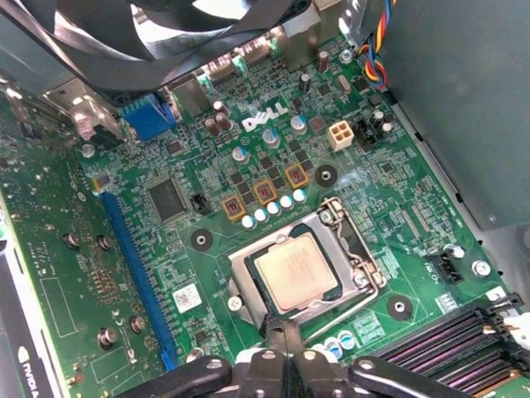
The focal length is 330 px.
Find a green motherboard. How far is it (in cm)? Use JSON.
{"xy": [403, 215], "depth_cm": 17.2}
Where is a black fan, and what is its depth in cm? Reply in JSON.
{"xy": [91, 35], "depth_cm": 11.5}
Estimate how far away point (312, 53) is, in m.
0.186
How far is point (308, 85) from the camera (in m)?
0.184
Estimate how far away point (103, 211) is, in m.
0.175
